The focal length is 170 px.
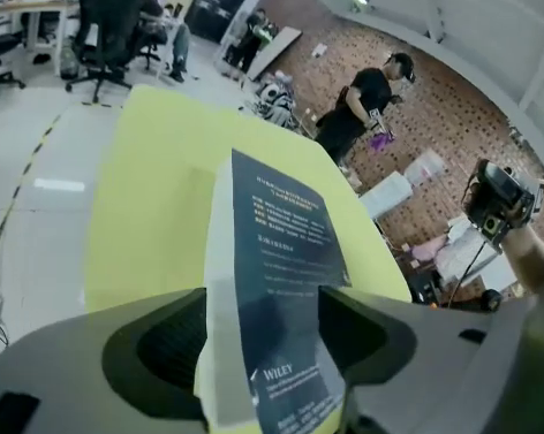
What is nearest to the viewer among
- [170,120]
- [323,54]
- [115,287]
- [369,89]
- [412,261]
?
[115,287]

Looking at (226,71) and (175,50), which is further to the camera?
(226,71)

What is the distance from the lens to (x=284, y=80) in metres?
3.230

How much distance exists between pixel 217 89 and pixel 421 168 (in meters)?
3.008

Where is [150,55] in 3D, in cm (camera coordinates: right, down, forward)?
(-164.3, -218.2, 148.5)

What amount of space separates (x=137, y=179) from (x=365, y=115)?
1.564m

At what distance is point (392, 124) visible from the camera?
6.657 ft

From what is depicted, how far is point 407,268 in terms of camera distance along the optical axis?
1994 mm

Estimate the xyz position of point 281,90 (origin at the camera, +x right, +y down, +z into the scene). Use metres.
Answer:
(0.231, -2.626, 3.095)

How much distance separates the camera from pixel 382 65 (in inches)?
76.29

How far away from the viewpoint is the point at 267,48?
3.350 meters

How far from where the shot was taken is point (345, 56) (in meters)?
2.345

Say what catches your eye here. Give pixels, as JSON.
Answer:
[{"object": "book", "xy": [288, 240]}]

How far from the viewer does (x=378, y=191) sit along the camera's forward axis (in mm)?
2070

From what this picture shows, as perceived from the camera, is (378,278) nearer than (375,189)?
Yes

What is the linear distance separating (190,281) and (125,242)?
6.9cm

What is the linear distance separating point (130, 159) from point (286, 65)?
4.863 meters

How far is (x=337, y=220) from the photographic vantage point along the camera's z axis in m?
0.374
